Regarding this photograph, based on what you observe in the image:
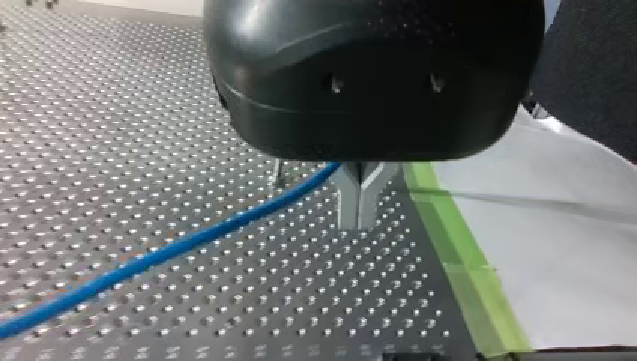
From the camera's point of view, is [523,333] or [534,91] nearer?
[523,333]

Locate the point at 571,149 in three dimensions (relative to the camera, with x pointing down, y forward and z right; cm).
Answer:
(-7.0, 71.0, 38.4)

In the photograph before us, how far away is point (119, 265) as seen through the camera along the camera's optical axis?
0.363m

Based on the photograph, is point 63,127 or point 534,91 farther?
point 534,91

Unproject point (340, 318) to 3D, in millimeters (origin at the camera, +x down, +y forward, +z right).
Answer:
(99, 366, 13)

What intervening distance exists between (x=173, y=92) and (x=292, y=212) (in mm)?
262

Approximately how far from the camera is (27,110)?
50.3cm

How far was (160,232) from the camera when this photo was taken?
0.401 m

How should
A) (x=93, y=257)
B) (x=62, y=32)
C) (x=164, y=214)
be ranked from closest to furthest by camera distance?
(x=93, y=257)
(x=164, y=214)
(x=62, y=32)

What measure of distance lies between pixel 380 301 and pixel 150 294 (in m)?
0.186

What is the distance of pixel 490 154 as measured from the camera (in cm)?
64.2

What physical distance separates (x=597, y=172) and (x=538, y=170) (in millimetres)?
107

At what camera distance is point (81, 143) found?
1.570 feet

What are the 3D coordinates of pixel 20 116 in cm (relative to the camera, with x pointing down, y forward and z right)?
(-8.4, 49.2, -32.6)

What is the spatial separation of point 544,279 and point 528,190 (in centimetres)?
16.2

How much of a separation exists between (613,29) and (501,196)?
14.79 inches

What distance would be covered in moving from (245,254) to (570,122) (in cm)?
65.4

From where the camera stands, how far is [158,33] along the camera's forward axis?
0.725m

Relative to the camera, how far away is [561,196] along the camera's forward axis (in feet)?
1.925

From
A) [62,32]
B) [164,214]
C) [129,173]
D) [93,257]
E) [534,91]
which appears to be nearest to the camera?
[93,257]

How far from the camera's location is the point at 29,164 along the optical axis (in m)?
0.435

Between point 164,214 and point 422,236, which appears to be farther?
point 422,236

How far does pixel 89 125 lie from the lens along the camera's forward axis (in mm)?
502
